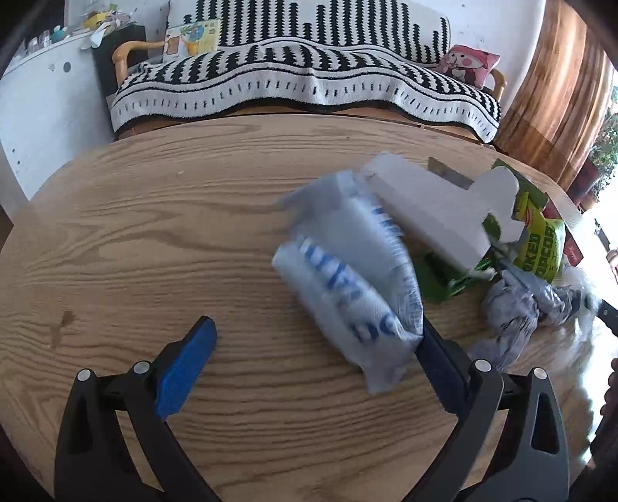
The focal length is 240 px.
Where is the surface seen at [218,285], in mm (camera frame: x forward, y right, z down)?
(131, -54, 21)

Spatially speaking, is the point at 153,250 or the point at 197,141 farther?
the point at 197,141

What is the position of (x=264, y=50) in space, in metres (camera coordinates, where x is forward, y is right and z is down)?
(0.584, -0.156, -0.678)

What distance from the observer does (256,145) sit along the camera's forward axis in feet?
0.74

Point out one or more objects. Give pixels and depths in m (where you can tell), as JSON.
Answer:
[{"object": "white cabinet", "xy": [42, 100]}, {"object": "flattened white carton", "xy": [436, 201], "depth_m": 0.120}, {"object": "black-and-white blanket", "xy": [309, 77], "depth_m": 0.595}, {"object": "green snack wrapper", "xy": [540, 246]}, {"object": "pink cushion", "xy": [467, 64]}, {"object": "round wooden table", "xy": [135, 239], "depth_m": 0.145}]

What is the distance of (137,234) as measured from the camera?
0.15 metres

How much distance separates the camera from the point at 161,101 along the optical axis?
56.4cm

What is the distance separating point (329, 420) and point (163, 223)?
6.70 inches

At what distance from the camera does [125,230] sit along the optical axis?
14.8 centimetres

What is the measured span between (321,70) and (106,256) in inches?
29.90

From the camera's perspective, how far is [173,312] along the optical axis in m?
0.12

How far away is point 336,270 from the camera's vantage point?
0.09 metres

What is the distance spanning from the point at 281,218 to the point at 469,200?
12.3cm

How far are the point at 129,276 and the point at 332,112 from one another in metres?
0.79

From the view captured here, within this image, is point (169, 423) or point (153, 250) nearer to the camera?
point (169, 423)

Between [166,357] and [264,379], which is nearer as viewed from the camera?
[166,357]

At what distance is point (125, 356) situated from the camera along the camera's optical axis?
96 mm

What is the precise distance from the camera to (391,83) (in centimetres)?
63.0
